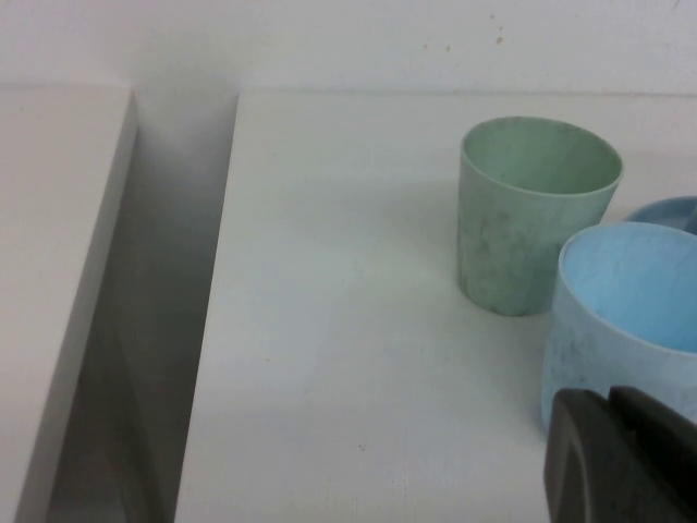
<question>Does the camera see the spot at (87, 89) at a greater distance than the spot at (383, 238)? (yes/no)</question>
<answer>yes</answer>
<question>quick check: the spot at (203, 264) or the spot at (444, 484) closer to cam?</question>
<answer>the spot at (444, 484)</answer>
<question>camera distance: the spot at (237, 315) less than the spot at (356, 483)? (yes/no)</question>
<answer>no</answer>
